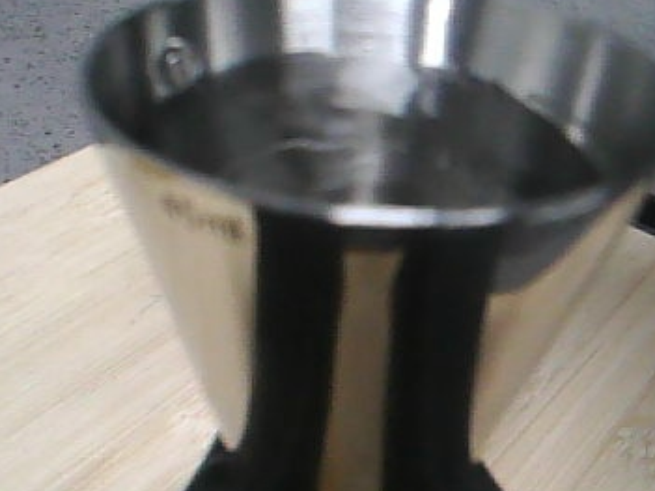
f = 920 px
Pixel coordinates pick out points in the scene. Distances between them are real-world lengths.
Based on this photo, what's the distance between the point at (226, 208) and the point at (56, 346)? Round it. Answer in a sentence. distance from the point at (226, 208) to the point at (56, 346) is roughly 18 centimeters
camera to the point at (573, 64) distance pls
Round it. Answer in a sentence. The range from the camera to the point at (573, 64) is 9 centimeters.
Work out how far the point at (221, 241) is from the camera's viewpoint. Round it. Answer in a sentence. The camera is separated from the point at (221, 241) by 6 centimeters.
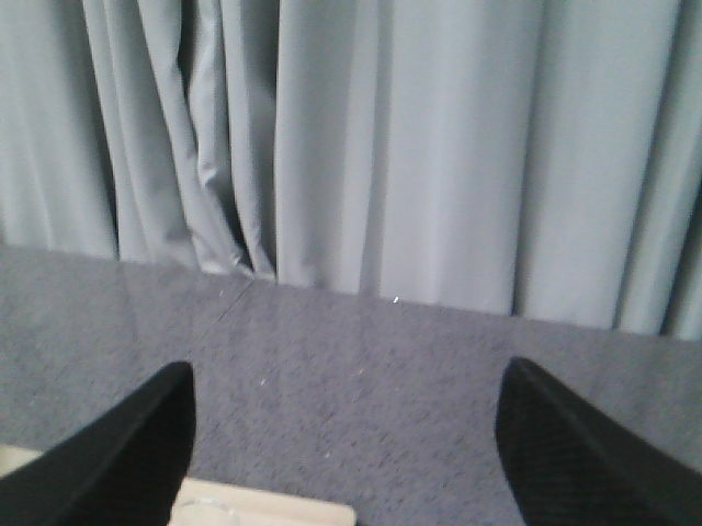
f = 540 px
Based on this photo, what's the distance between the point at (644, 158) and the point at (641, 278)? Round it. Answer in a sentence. distance from the point at (644, 158) to the point at (641, 278) is roughly 13 centimeters
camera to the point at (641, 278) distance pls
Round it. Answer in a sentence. The range from the camera to the point at (641, 278) is 58 centimeters.
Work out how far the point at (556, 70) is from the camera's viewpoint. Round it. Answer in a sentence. The camera is separated from the point at (556, 70) by 54 centimeters.
